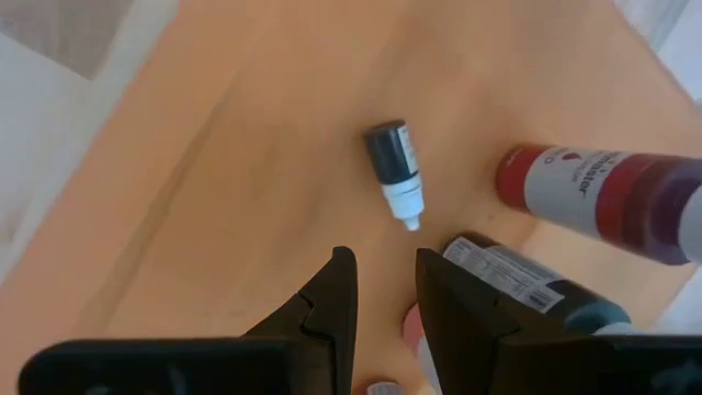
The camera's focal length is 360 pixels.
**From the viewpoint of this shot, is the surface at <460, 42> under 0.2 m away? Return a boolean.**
True

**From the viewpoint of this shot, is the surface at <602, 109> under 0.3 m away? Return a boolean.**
True

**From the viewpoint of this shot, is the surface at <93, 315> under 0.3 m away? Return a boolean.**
True

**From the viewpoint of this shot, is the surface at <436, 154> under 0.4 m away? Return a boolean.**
True

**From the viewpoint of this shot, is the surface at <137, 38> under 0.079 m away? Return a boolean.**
False

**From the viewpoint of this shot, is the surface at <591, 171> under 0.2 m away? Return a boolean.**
True

